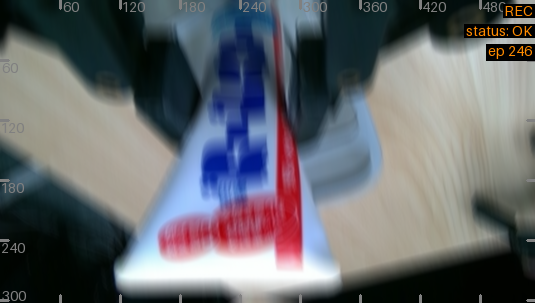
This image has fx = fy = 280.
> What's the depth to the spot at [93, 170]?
31.3 cm
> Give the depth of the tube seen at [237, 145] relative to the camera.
7.6 cm
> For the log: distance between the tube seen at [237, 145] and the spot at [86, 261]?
214.5 cm
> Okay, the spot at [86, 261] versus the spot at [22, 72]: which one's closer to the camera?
The spot at [22, 72]
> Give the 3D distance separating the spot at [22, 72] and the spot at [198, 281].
28.8 cm
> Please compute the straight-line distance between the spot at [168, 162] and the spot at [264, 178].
25.4 cm
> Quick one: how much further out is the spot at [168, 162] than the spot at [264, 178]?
22.9 cm
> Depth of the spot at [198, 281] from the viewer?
6.3 cm
